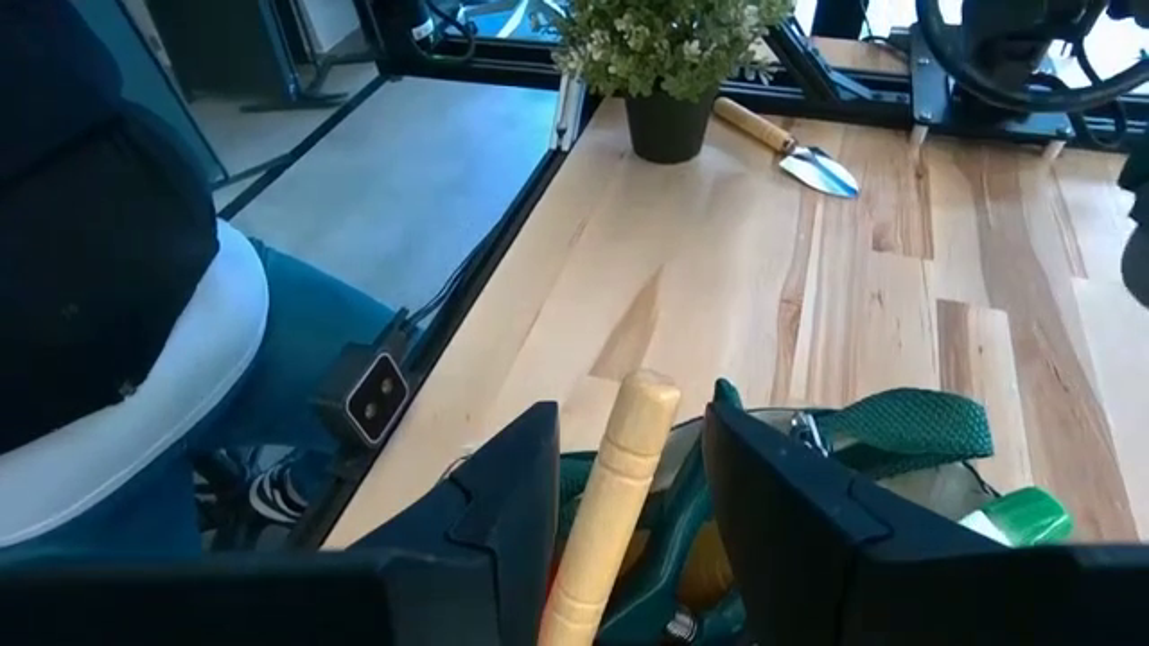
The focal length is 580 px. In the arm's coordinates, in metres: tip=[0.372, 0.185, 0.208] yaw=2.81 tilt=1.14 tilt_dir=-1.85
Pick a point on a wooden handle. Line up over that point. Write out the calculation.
Wooden handle: pixel (611, 469)
Spot straight below the gripper: (654, 604)
Error right in the image ≈ -0.009 m
Error up in the image ≈ 0.017 m
Image right, in the arm's axes = (cos(yaw), sin(yaw)) = (cos(2.81), sin(2.81)) = (-0.946, 0.326)
Image up, in the arm's axes = (-sin(yaw), cos(yaw)) = (-0.326, -0.946)
Move = error right * image right + error up * image up = -0.009 * (-0.946, 0.326) + 0.017 * (-0.326, -0.946) = (0.003, -0.019) m
Goal = tip + move = (0.372, 0.185) + (0.003, -0.019) = (0.375, 0.166) m
Distance to move = sqrt(0.003^2 + (-0.019)^2) = 0.019 m
Lined up already (within 0.02 m)? 0.019 < 0.02, so yes
